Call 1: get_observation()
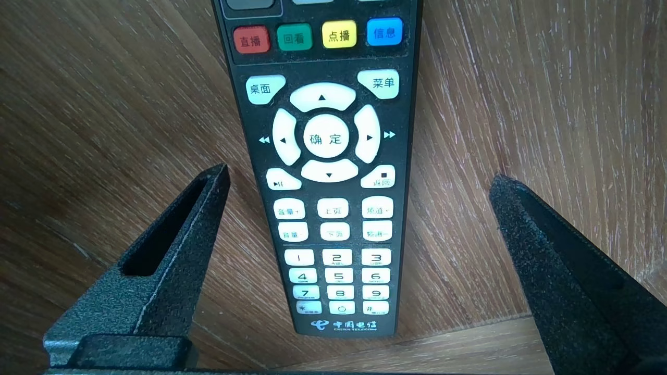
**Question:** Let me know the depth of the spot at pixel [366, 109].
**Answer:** 94 mm

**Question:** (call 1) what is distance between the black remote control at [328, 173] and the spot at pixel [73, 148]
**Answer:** 100 mm

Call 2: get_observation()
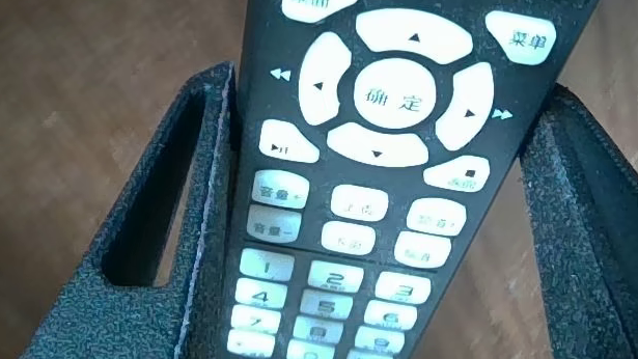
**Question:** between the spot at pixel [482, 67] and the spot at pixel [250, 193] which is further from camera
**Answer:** the spot at pixel [250, 193]

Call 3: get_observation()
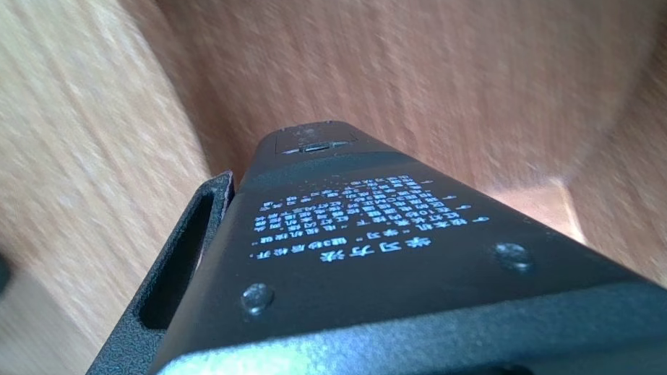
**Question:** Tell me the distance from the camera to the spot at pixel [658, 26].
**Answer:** 237 mm

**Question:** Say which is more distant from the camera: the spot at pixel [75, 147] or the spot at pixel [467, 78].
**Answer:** the spot at pixel [467, 78]

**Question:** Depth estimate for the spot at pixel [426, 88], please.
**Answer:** 265 mm

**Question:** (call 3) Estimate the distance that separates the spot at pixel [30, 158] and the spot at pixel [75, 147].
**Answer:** 29 mm

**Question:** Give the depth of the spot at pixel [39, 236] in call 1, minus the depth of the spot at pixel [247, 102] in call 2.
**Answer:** 41 mm

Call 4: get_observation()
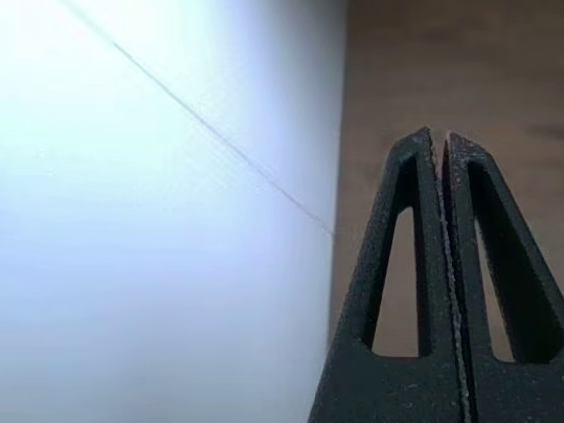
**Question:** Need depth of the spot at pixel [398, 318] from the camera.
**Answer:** 860 mm

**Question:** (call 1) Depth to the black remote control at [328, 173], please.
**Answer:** 108 mm

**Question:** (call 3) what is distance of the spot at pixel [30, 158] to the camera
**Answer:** 211 mm

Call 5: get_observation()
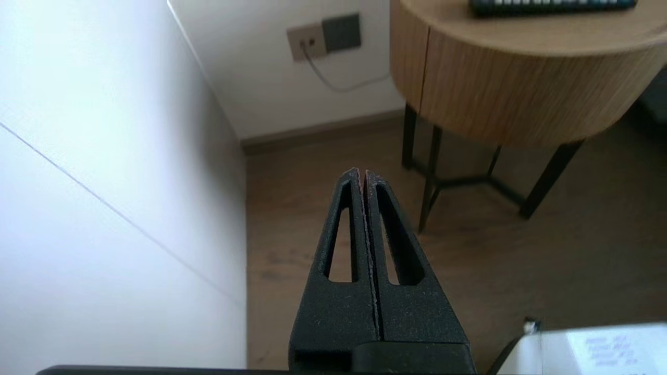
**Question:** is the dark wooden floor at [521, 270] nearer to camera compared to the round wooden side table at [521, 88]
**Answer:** no

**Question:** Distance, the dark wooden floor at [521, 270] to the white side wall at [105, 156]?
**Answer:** 844 mm

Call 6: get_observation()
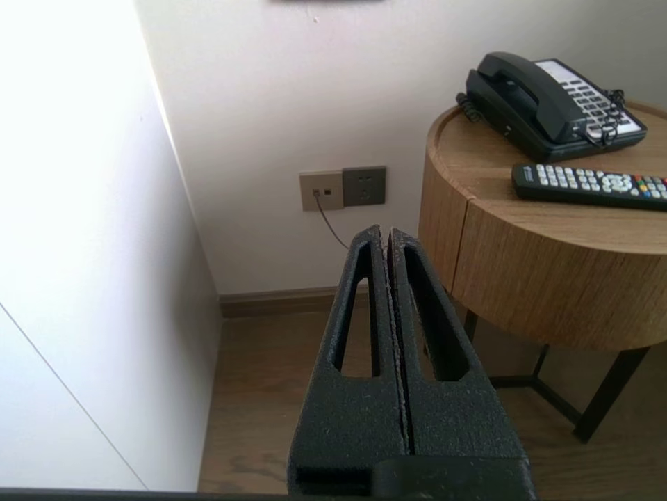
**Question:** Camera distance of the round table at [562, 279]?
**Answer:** 463 mm

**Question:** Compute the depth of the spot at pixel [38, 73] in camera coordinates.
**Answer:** 460 mm

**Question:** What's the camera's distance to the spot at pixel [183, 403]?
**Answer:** 793 mm

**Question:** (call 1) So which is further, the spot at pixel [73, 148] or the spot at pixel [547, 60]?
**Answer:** the spot at pixel [73, 148]

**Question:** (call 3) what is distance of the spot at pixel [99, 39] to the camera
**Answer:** 175 mm

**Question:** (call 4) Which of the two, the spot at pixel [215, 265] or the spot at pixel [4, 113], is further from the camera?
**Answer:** the spot at pixel [215, 265]

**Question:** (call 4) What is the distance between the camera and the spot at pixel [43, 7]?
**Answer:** 415 mm

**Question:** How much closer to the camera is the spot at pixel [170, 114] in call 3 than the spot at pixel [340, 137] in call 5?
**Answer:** 865 mm

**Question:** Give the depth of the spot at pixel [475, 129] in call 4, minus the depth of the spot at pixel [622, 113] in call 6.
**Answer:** 295 mm

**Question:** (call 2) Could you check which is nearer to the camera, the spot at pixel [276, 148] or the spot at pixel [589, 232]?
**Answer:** the spot at pixel [589, 232]

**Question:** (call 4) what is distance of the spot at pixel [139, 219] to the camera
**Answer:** 500 mm

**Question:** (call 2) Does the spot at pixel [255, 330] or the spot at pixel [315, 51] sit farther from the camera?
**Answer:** the spot at pixel [255, 330]

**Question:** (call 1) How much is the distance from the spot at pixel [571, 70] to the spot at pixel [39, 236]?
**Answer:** 218 mm

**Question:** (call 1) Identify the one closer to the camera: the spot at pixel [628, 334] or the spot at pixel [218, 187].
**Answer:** the spot at pixel [628, 334]

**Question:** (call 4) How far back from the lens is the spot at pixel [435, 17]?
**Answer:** 911 mm

